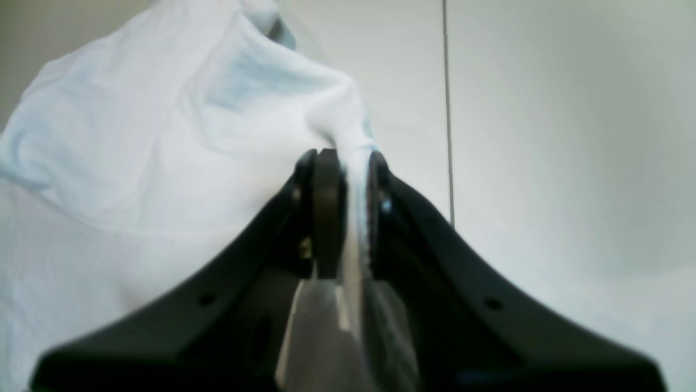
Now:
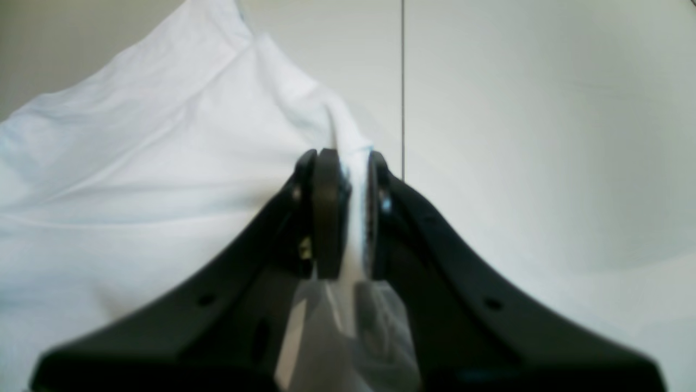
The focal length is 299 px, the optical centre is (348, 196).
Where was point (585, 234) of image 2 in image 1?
[693, 228]
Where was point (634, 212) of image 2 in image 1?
out of view
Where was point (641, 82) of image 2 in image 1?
out of view
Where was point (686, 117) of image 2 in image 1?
out of view
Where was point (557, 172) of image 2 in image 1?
[654, 153]
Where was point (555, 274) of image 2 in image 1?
[656, 276]
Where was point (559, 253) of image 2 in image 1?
[660, 251]
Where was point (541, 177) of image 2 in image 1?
[633, 159]
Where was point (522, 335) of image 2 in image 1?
on the gripper
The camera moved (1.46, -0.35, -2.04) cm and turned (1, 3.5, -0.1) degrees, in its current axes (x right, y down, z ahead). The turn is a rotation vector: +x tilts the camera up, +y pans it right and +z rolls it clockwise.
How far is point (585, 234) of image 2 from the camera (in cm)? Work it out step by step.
In image 1: (693, 228)
Lens distortion: too large to triangulate
Depth ≈ 14.5 cm
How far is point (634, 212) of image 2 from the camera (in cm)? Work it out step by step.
In image 1: out of view, so can't triangulate
Depth ≈ 14.3 cm
